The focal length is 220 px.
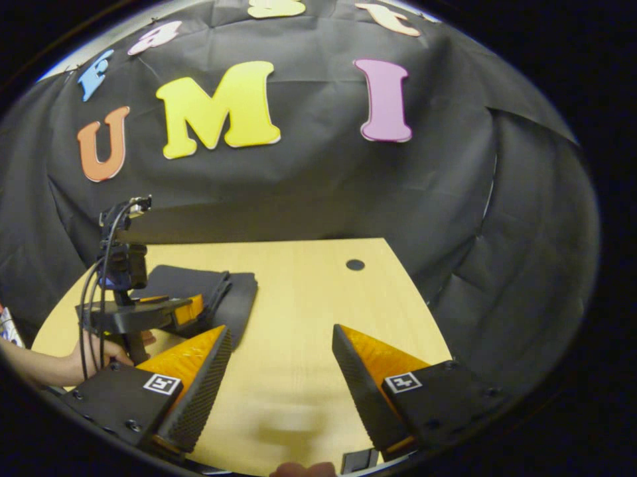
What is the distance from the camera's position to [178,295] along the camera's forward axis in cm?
39.3

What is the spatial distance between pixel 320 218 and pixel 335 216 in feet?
0.161

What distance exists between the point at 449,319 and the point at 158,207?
1.192m

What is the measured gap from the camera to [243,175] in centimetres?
56.4

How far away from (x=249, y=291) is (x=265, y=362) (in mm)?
193

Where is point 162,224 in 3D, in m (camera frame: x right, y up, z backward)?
(-0.561, 0.064, -0.621)

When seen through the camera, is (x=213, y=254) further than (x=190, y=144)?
Yes

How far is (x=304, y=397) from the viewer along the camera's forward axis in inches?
9.96

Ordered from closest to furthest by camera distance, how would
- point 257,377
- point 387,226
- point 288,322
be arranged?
point 257,377
point 288,322
point 387,226

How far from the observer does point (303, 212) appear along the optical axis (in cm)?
66.0

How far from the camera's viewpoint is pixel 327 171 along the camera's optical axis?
588mm

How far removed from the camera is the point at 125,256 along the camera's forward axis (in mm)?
191

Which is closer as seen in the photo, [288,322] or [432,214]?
[288,322]

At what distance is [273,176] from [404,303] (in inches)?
19.99

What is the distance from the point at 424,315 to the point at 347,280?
0.216 m

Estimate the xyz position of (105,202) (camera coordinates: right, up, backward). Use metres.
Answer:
(-0.844, 0.181, -0.522)

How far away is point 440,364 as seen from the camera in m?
0.078

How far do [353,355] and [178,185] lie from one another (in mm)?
697

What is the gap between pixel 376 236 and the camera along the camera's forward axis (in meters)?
0.728

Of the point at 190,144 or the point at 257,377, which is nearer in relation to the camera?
the point at 257,377

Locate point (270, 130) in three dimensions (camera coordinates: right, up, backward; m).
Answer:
(-0.119, 0.341, -0.508)

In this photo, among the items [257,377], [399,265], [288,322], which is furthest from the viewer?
[399,265]

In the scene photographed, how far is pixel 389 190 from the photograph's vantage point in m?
0.638
